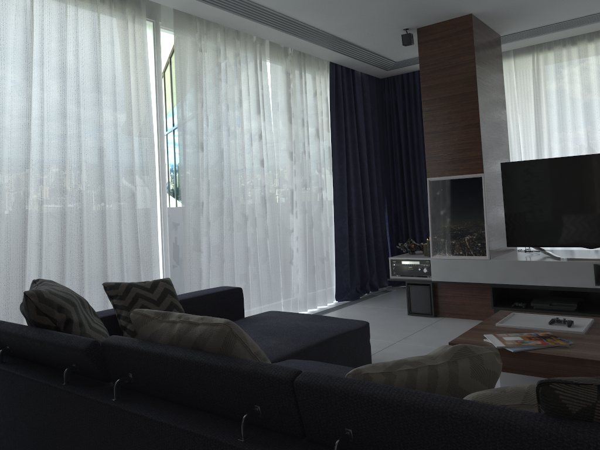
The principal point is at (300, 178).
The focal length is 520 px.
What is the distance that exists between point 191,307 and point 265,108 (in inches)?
85.9

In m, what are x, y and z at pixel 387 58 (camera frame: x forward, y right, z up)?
(5.52, 0.93, 1.28)

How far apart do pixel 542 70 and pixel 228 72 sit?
3312mm

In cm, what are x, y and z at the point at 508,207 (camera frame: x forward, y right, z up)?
(428, 173, -24)

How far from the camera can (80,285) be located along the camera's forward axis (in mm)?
3244

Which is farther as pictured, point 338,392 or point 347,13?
point 347,13

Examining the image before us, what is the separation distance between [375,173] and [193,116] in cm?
274

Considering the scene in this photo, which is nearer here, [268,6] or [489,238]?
[268,6]

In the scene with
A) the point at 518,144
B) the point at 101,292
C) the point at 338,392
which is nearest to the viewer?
the point at 338,392

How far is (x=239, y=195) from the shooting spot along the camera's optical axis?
4374 millimetres

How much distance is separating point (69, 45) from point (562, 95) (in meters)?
4.56

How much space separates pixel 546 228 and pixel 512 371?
2.17m

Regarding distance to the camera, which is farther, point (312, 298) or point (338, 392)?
point (312, 298)

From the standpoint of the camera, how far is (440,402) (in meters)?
1.03

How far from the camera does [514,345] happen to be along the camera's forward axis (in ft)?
7.39

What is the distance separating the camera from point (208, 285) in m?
4.01

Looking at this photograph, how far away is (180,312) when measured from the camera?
2846 mm

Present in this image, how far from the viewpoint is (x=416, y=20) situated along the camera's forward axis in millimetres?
4425

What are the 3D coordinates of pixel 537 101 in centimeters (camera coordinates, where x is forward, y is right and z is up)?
(537, 246, 81)

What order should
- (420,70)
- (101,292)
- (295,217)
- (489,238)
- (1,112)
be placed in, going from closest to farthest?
(1,112), (101,292), (489,238), (420,70), (295,217)

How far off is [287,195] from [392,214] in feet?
6.29

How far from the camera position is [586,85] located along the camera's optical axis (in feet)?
16.8

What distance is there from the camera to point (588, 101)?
5.09 m
